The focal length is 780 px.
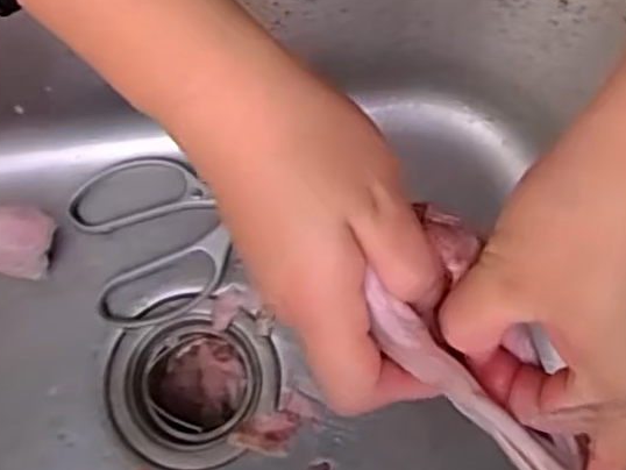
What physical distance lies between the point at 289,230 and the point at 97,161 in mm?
331

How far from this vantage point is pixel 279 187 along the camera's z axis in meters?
0.236

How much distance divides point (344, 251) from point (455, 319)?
1.88 inches

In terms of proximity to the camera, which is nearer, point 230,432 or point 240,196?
point 240,196

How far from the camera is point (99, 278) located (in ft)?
1.716

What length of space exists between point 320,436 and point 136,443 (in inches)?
4.60

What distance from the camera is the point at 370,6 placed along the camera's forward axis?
43.4 centimetres

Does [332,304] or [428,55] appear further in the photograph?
[428,55]

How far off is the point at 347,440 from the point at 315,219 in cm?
29.5

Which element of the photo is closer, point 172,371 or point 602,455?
point 602,455

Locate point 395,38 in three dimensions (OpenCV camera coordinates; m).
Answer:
(0.050, -0.120, 0.474)

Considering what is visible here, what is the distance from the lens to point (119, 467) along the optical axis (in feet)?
1.644

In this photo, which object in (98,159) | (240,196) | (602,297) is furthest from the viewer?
(98,159)

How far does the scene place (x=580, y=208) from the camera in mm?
227

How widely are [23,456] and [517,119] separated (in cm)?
38.6

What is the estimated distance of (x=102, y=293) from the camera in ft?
1.705

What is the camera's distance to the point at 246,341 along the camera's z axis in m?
0.521

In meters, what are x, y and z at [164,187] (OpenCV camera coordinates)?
(-0.099, -0.032, 0.524)

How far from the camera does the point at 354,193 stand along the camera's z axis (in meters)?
0.235

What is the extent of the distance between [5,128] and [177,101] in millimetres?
353

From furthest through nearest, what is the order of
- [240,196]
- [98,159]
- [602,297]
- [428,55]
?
1. [98,159]
2. [428,55]
3. [240,196]
4. [602,297]

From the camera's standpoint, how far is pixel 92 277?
0.523 m

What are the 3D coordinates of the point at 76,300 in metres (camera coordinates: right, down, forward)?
(-0.156, 0.043, 0.522)
